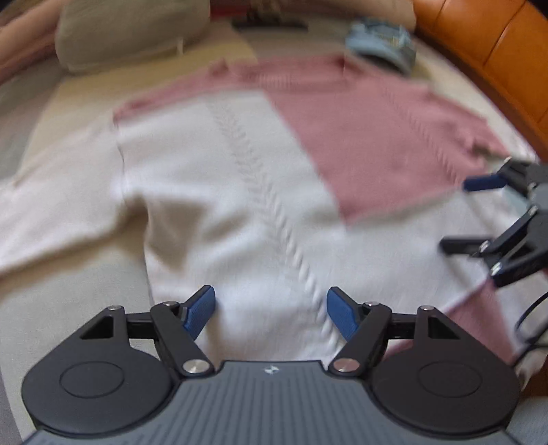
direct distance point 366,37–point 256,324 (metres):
0.564
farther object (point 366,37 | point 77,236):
point 366,37
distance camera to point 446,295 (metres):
0.174
